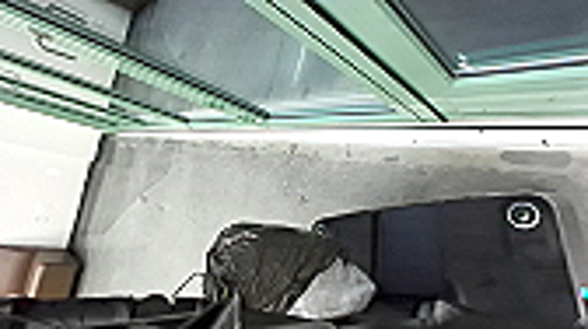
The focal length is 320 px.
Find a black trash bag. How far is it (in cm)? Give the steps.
Pixel: (267, 260)
Edges: (207, 261), (318, 274)
Size in pixels = √((318 - 207)² + (274 - 261)²) = 112 px
Actual size ≈ 23.7 cm
Depth = focal length · actual size / size in pixels = 320 · 23.7 / 112 = 67.7 cm
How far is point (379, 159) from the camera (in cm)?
118.4
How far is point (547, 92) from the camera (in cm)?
75.3
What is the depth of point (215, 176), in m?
1.965
